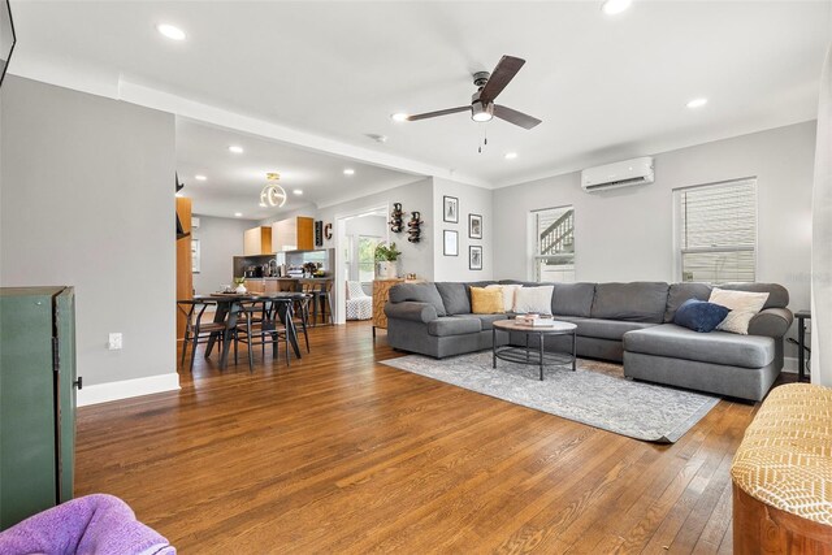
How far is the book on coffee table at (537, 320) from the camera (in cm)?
383.6
